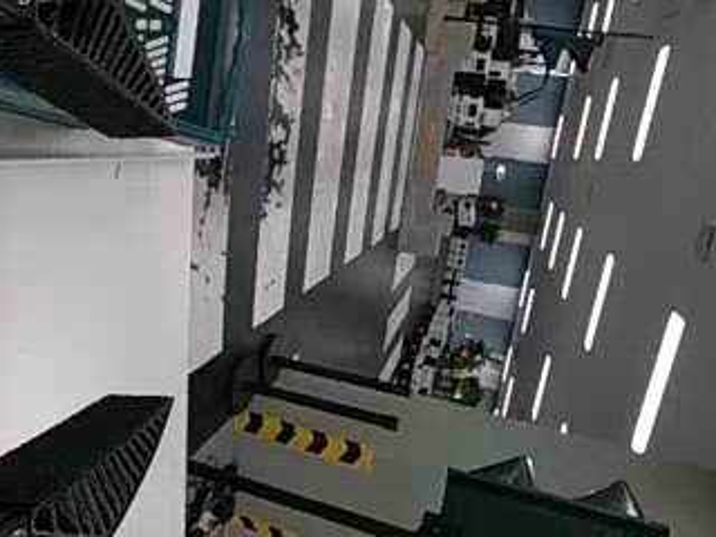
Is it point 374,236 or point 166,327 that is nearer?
point 166,327

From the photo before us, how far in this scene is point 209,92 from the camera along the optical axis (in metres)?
0.408

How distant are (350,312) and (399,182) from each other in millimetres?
1957

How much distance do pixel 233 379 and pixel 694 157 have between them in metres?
4.105

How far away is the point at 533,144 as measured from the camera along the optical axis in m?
13.460

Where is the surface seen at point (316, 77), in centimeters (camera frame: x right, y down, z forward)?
(-24.8, -114.2, 287.7)

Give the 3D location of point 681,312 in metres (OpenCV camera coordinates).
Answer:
(2.490, 0.336, 3.757)

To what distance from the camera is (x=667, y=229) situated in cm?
436.1

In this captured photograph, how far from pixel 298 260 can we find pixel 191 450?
4.434ft

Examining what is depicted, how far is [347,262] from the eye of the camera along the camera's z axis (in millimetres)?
4415

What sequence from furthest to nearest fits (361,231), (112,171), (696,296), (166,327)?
(361,231)
(696,296)
(166,327)
(112,171)

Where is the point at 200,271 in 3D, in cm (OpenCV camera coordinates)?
(-68.3, 1.4, 208.6)

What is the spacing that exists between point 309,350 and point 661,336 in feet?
9.533

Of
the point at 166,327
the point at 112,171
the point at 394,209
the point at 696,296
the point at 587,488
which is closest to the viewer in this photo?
the point at 112,171

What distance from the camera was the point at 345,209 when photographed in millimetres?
3964

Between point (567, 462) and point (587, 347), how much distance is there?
3956 mm

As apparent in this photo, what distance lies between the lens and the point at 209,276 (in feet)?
7.081

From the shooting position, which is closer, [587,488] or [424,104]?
[587,488]

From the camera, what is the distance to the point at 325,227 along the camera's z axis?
11.812 ft

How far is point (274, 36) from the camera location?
2.305 m

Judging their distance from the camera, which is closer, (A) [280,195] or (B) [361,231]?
(A) [280,195]

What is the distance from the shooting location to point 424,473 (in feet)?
8.162

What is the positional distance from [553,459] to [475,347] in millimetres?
8218
